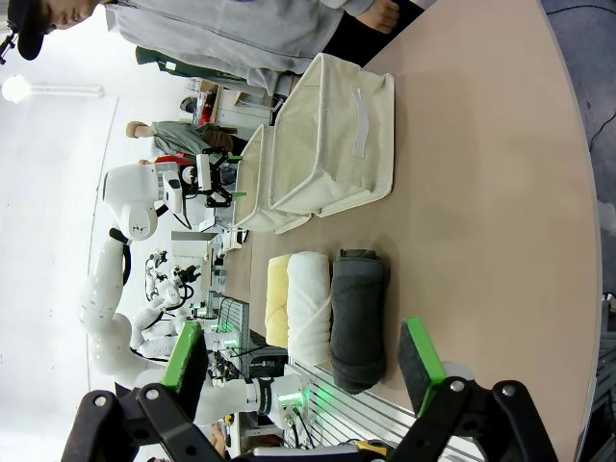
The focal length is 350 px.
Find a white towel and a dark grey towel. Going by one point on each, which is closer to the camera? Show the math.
White towel: pixel (309, 300), depth ≈ 64.1 cm
Dark grey towel: pixel (358, 351), depth ≈ 46.8 cm
Compare the depths: 46.8 < 64.1
Answer: dark grey towel
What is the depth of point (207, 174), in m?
0.742
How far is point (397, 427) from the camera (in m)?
0.651
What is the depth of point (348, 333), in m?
0.476
